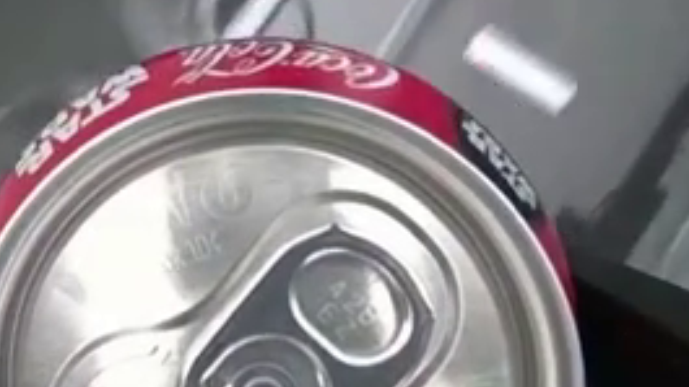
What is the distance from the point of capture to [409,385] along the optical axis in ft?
0.26

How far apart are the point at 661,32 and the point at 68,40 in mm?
206

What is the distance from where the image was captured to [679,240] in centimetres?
31.5

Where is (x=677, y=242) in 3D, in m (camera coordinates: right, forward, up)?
(0.111, 0.315, -0.016)

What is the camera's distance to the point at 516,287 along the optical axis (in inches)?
3.11

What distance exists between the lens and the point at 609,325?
0.09 meters

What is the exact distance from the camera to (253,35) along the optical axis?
0.966ft

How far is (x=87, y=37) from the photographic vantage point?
0.29m

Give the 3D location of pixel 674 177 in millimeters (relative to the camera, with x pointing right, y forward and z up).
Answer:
(110, 313, 6)

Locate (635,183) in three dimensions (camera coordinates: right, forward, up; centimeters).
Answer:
(9.8, 31.2, 0.4)

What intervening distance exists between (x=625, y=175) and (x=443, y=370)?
0.25 m

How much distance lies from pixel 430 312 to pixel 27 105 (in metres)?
0.25

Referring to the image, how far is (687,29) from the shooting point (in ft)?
1.01

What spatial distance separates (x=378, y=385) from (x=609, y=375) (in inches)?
1.14

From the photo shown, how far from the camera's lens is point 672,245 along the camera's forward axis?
0.32m

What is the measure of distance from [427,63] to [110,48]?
112mm

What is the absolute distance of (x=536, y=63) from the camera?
30.6cm
